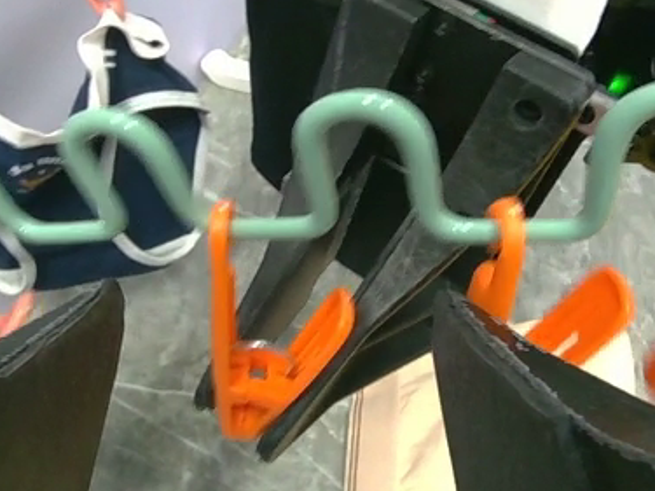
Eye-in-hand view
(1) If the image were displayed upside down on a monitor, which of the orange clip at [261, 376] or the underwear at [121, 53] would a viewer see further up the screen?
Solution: the orange clip
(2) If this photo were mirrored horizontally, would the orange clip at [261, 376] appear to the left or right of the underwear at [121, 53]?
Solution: left
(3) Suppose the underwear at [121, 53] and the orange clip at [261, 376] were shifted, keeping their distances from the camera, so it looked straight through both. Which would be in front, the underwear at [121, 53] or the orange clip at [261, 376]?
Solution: the orange clip
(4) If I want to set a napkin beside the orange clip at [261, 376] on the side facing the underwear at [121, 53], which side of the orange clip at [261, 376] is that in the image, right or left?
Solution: left
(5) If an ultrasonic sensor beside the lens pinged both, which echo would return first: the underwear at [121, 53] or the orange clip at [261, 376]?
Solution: the orange clip
